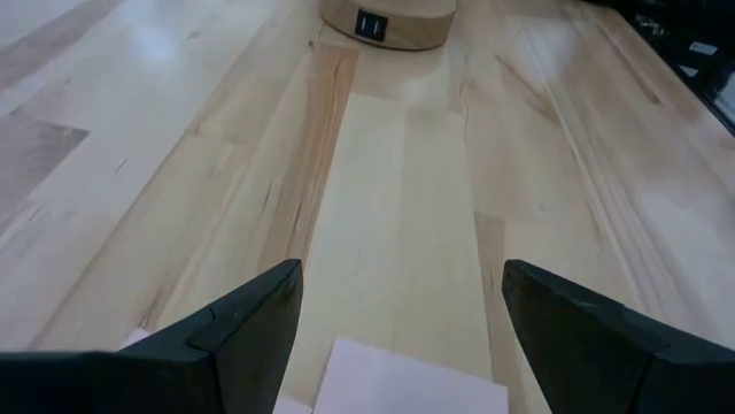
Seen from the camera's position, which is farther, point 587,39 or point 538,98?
point 587,39

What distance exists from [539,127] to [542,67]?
12.3 centimetres

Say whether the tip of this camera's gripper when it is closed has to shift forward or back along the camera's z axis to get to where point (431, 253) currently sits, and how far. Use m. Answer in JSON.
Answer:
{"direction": "forward", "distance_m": 0.096}

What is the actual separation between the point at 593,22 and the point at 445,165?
0.456 m

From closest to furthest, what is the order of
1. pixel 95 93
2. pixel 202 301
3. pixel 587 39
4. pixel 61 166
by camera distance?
pixel 202 301, pixel 61 166, pixel 95 93, pixel 587 39

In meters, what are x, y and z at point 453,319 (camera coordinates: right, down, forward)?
(0.040, 0.053, 0.183)

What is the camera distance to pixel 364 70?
319mm

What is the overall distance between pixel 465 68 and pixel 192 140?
0.849ft

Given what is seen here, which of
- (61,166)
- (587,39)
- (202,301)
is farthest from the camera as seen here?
(587,39)

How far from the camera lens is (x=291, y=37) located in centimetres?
33.3

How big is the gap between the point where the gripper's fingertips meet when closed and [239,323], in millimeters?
54

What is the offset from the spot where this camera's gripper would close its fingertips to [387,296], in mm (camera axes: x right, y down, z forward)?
(-2, 23, 75)

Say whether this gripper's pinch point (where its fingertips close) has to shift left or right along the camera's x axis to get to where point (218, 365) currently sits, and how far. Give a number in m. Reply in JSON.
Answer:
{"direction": "left", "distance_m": 0.035}

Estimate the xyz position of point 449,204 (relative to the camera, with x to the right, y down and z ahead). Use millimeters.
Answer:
(49, -4, 233)

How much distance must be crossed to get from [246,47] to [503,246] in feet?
0.837

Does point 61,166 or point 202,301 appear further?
point 61,166

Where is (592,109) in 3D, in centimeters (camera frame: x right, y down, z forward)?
(21.2, -9.6, 35.4)

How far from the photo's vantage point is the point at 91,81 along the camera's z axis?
0.244 metres

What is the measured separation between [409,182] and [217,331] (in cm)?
18.7

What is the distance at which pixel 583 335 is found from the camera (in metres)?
0.072

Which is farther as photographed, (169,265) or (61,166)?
(61,166)

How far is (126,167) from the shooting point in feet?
0.669

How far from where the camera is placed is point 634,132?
1.118 ft

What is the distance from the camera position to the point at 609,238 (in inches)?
9.53

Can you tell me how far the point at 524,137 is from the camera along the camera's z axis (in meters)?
0.300

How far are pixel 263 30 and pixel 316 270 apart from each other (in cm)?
25.0

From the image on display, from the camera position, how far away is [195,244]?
0.597 ft
